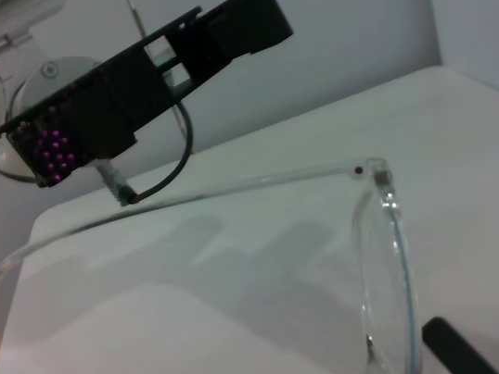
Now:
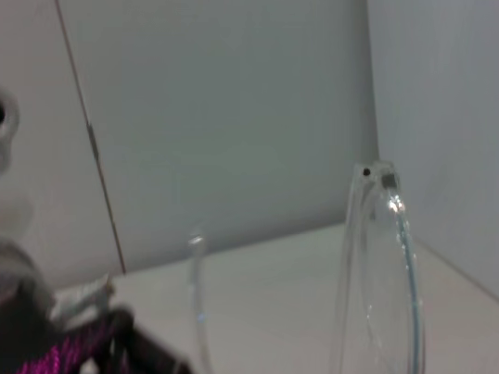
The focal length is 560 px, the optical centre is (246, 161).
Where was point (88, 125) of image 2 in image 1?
[132, 9]
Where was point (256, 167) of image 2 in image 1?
[304, 31]
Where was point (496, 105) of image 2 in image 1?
out of view
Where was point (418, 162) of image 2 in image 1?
out of view
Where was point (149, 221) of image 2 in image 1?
[207, 99]
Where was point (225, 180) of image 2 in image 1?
[275, 48]
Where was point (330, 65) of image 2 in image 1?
out of view
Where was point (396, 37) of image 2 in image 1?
out of view
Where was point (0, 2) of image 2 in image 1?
out of view
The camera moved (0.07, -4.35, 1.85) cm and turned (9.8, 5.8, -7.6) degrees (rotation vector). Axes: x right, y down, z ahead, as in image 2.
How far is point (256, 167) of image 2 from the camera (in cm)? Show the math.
Match in image 1: (304, 31)
Lens distortion: small
Corrected for the turn = (304, 31) rotated by (-9.8, -5.8, 7.6) degrees = (256, 134)
Parallax in y = 134 - 167 = -33 px
Pixels from centre = 134 - 161 = -27 px
Depth = (focal length * move down - pixels from centre * move ahead) / parallax = (560 * (-4.35) - (-27) * 1.85) / (-33) = (-2436 - (-49.95)) / (-33) = -2386.05 / (-33) = 72.3 cm
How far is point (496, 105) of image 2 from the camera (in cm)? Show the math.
Match in image 1: out of view, so can't triangulate
Depth ≈ 50.8 cm
